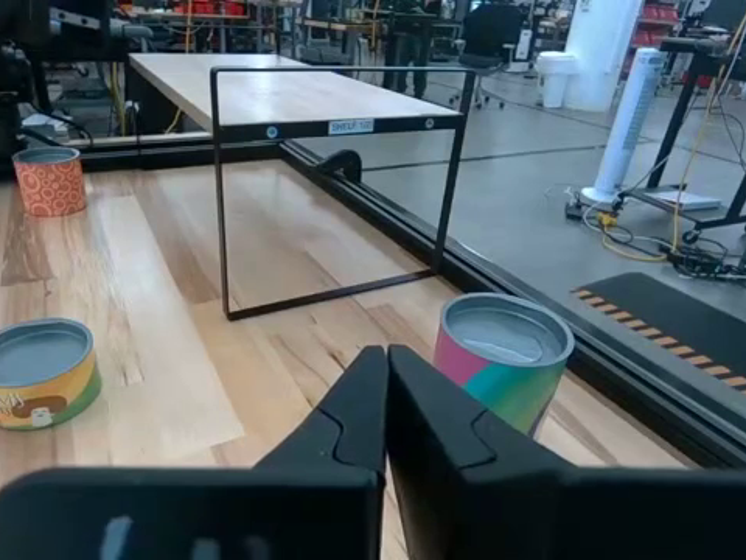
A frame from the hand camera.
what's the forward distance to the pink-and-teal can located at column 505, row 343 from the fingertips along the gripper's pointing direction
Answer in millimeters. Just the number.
130
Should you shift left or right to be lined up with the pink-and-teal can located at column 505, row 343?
right
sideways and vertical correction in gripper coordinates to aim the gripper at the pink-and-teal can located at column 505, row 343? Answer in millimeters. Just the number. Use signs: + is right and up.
72, -61
